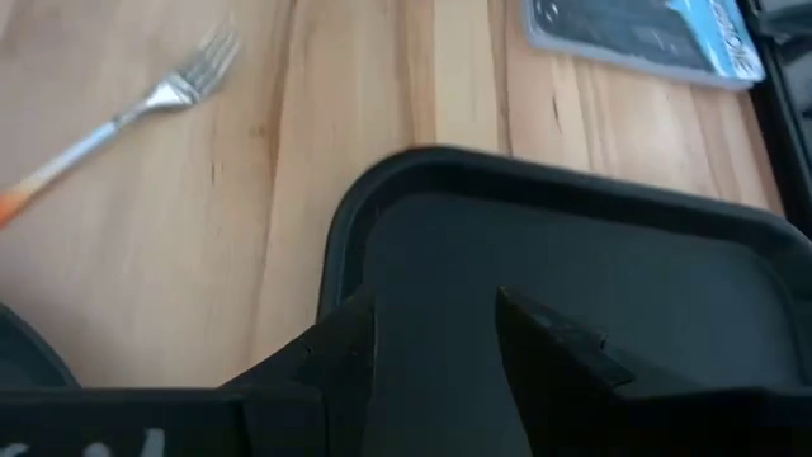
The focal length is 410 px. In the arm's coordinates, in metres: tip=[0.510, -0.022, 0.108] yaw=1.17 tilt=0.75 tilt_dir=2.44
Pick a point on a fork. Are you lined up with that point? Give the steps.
Fork: at (175, 92)
Spot straight below the gripper: (367, 339)
Offset right in the picture ≈ -0.110 m
Offset up in the picture ≈ 0.125 m
Picture right, in the arm's axes = (cos(yaw), sin(yaw)) = (cos(1.17), sin(1.17)) = (0.390, 0.921)
Picture up, in the arm's axes = (-sin(yaw), cos(yaw)) = (-0.921, 0.390)
Move = offset right · picture right + offset up · picture up = -0.110 · (0.390, 0.921) + 0.125 · (-0.921, 0.390) = (-0.158, -0.053) m
New position = tip + move = (0.510, -0.022) + (-0.158, -0.053) = (0.352, -0.075) m
Length of the move = √((-0.158)² + (-0.053)²) = 0.167 m
Lined up (within 0.02 m)? 0.167 ≥ 0.02, so no
